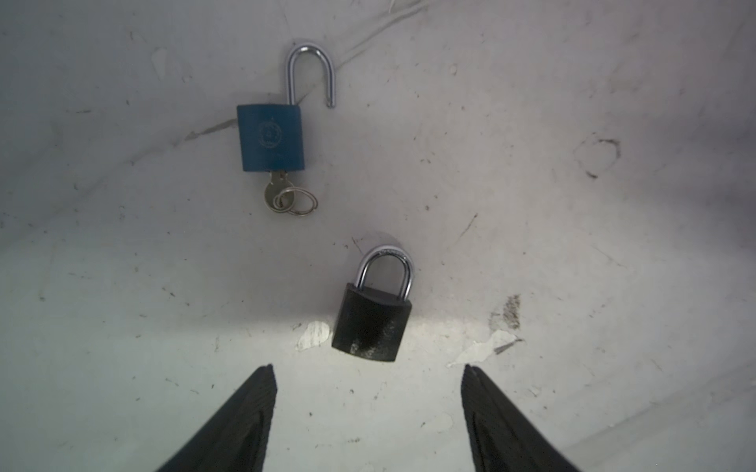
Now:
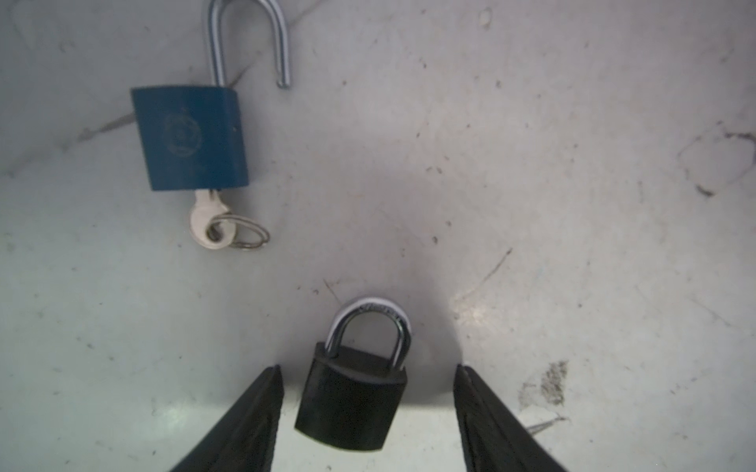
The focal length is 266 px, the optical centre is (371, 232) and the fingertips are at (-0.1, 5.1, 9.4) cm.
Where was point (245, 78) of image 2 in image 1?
[304, 101]
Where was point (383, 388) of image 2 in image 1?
[396, 309]
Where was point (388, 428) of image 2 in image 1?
[399, 341]
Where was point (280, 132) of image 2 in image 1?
[326, 135]
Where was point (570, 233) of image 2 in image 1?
[513, 203]
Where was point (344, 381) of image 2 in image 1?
[369, 304]
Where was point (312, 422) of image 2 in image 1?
[346, 340]
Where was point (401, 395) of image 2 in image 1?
[408, 316]
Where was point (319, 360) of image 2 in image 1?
[351, 290]
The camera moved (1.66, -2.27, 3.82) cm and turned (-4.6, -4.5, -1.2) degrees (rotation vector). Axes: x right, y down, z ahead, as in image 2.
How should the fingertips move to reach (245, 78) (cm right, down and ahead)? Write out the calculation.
In image 1: (304, 101)
Lens distortion: small
Without the rotation = (304, 101) rotated by (4.6, 4.5, 1.2) degrees = (326, 75)
Parallax in x = 326 - 245 = 81 px
Pixels from centre = 326 - 371 = -45 px
Depth = (focal length * move right - pixels from centre * move ahead) / parallax = (266 * 1.66 - (-45) * 3.82) / 81 = (441.56 - (-171.9)) / 81 = 613.46 / 81 = 7.6 cm
Right of the camera ~ -3.6 cm
Down from the camera ~ -4.1 cm
Offset = (right, down, depth) - fingertips = (-3.6, -4.1, 7.6) - (-0.1, 5.1, 9.4) = (-3.5, -9.2, -1.8) cm
Between the fingers? no
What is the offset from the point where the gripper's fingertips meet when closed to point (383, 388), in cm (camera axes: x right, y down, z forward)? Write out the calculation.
In image 1: (396, 309)
Lens distortion: small
Without the rotation = (396, 309) rotated by (4.6, 4.5, 1.2) degrees = (415, 288)
Parallax in y = 288 - 388 = -100 px
Pixels from centre = 288 - 232 = 56 px
Depth = (focal length * move down - pixels from centre * move ahead) / parallax = (266 * (-2.27) - 56 * 3.82) / (-100) = (-603.82 - 213.92) / (-100) = -817.74 / (-100) = 8.2 cm
Right of the camera ~ 0.4 cm
Down from the camera ~ 4.5 cm
Offset = (right, down, depth) - fingertips = (0.4, 4.5, 8.2) - (-0.1, 5.1, 9.4) = (0.5, -0.6, -1.2) cm
Between the fingers? maybe
